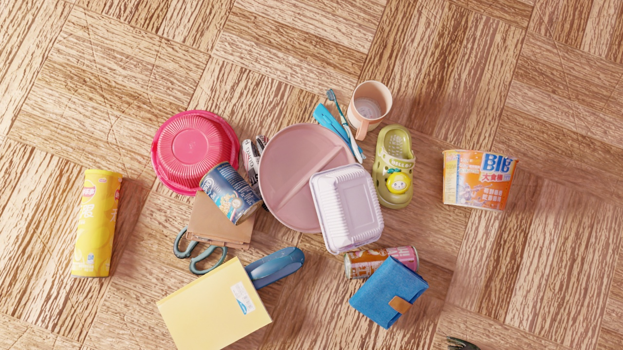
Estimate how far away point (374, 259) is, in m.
0.89
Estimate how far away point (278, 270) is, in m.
0.88
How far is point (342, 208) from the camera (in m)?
0.88
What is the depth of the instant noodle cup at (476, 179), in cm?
92.3
